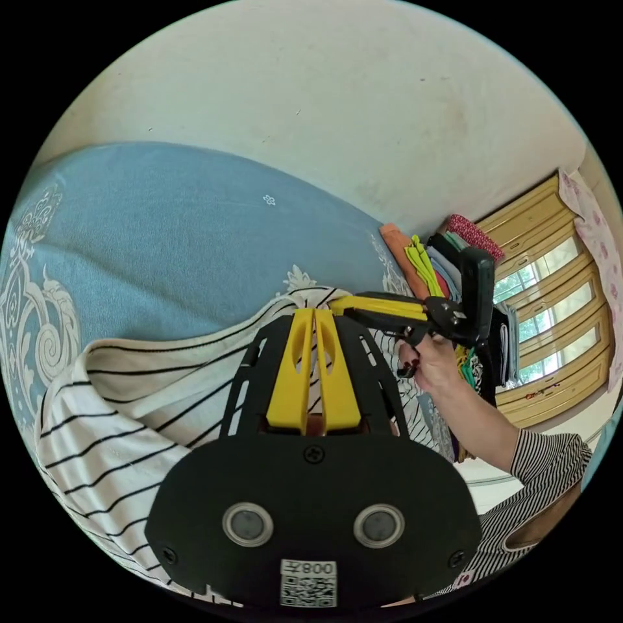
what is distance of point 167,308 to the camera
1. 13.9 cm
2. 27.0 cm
1. 13.9 cm

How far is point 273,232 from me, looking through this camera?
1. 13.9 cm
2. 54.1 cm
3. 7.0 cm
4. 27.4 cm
4. 27.4 cm

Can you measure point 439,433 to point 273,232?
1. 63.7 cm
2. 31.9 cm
1. 63.7 cm

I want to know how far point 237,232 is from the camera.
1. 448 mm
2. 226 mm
2. 226 mm

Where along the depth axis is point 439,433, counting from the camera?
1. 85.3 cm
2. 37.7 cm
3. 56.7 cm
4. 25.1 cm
2. 37.7 cm

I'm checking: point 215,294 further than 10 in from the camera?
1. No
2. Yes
1. No

